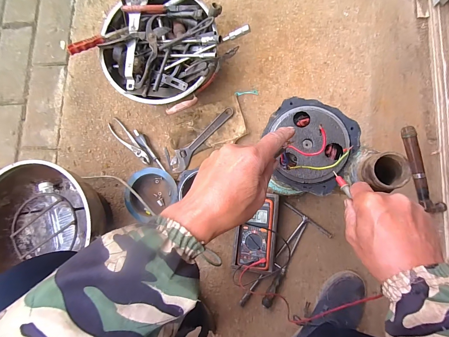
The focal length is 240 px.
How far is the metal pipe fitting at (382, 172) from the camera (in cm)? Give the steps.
Opposite edges: (360, 172), (410, 172)
Physical size across the view ~ 6.9 cm
Apparent size = 410 - 360 = 50 px
Depth = focal length * physical size / apparent size = 240 * 6.9 / 50 = 33.1 cm
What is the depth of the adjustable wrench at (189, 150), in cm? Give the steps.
Opposite edges: (229, 107), (173, 172)
Physical size across the view ~ 25.4 cm
Apparent size = sqrt((229 - 173)**2 + (172 - 107)**2) = 86 px
Depth = focal length * physical size / apparent size = 240 * 25.4 / 86 = 70.9 cm
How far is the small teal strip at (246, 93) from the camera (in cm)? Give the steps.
Opposite edges: (234, 93), (258, 92)
Physical size across the view ~ 7.2 cm
Apparent size = sqrt((258 - 234)**2 + (93 - 92)**2) = 24 px
Depth = focal length * physical size / apparent size = 240 * 7.2 / 24 = 72.0 cm
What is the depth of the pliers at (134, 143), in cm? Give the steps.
Opposite edges: (113, 118), (150, 164)
Physical size across the view ~ 18.2 cm
Apparent size = sqrt((150 - 113)**2 + (164 - 118)**2) = 59 px
Depth = focal length * physical size / apparent size = 240 * 18.2 / 59 = 74.0 cm
